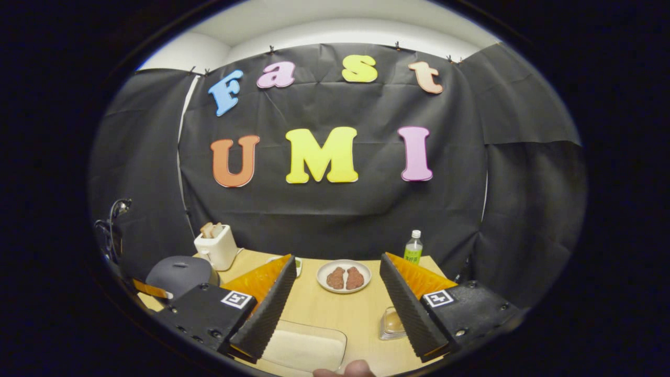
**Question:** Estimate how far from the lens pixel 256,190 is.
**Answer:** The depth is 78.9 cm.

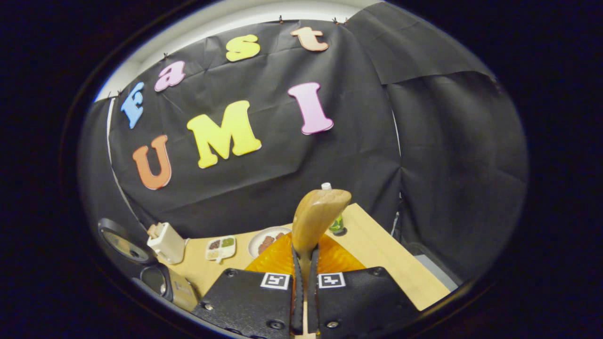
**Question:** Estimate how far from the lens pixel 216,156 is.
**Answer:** The depth is 64.5 cm.

